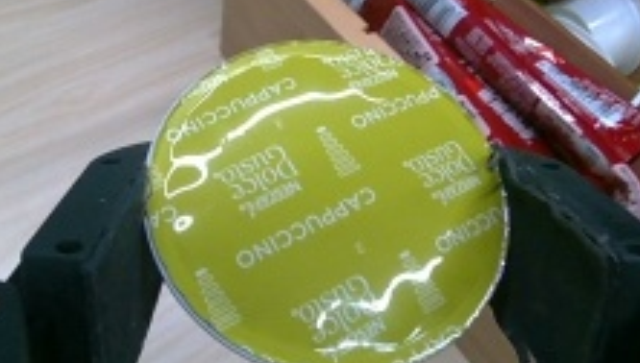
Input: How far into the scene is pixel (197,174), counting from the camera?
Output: 90 millimeters
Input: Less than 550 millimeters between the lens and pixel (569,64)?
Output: Yes
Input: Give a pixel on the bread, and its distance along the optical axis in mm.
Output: Not in this picture
